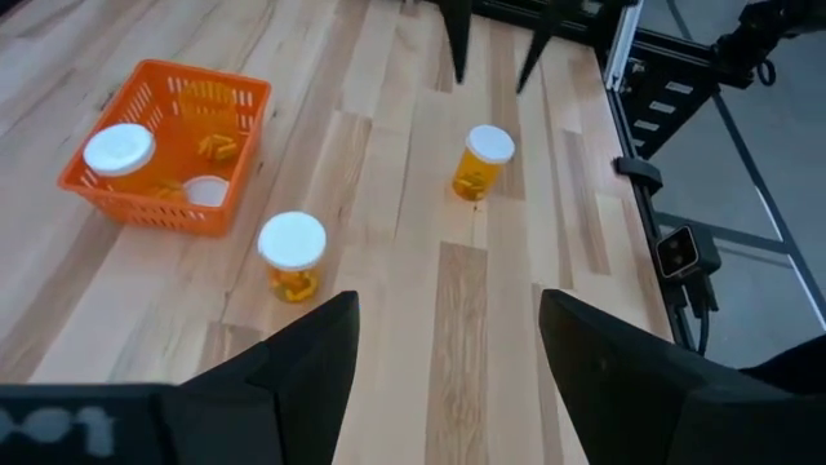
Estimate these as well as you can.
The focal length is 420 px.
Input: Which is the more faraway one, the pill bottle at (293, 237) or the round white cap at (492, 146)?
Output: The round white cap sits farther back.
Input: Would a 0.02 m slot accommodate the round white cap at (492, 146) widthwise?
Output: No
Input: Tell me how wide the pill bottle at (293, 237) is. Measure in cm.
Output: Best guess: 3.7 cm.
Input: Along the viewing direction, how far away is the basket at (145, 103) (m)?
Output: The camera is 0.365 m from the basket at (145, 103).
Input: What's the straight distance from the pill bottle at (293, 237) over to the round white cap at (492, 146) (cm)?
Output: Close to 20.1 cm.
